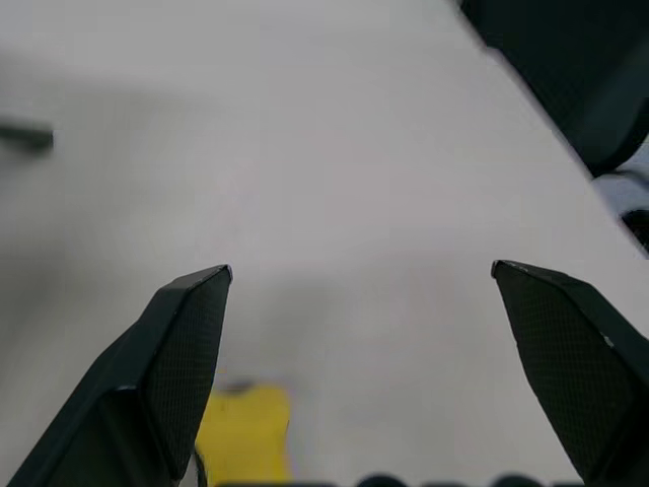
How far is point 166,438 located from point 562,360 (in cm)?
7.2

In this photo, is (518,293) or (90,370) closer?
(90,370)

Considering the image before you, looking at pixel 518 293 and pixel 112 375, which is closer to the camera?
pixel 112 375

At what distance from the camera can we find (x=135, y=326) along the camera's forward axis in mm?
69

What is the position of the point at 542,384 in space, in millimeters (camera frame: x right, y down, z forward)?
(46, 29, 82)

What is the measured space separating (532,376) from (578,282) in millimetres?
23

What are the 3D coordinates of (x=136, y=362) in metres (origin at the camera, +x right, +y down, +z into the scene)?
(-0.028, 0.018, 0.061)

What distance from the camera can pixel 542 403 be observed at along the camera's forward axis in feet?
0.271

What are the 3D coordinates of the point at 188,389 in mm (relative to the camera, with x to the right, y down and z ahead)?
(-25, 27, 75)

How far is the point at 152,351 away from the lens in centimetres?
6.2

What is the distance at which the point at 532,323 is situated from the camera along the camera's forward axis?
0.086m

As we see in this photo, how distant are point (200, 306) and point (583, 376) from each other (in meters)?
0.072

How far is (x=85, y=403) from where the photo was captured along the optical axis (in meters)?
0.056

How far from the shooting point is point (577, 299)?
73 millimetres

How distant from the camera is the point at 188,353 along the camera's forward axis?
74mm

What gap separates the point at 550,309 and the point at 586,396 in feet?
0.056

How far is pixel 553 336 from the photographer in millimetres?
78

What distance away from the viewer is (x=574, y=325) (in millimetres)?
72
